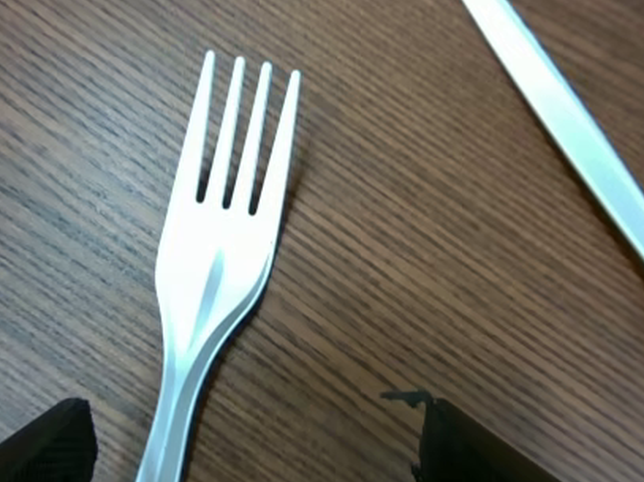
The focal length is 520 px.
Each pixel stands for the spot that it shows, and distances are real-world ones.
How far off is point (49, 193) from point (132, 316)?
0.120ft

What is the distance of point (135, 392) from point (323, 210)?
62 millimetres

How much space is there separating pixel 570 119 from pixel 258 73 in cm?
7.9

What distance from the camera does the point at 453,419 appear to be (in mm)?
86

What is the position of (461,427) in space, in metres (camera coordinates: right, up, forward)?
(0.021, -0.029, 0.082)

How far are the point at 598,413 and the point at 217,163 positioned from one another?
0.355ft

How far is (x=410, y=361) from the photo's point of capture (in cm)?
12.4

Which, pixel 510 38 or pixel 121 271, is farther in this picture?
pixel 510 38

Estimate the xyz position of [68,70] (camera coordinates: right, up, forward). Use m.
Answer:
(-0.064, 0.043, 0.123)

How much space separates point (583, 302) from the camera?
132mm

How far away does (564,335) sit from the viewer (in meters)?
0.13

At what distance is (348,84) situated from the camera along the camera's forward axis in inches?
5.17

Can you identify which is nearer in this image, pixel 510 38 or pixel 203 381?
pixel 203 381

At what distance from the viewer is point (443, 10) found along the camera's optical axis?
0.452 ft

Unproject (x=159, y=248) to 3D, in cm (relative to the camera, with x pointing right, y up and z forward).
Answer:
(-3.9, -0.2, 12.0)

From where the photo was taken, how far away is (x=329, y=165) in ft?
0.42

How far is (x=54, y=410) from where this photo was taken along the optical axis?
81 mm

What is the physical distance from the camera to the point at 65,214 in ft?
0.39

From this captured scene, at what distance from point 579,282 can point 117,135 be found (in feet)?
0.39

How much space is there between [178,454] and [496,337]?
79mm
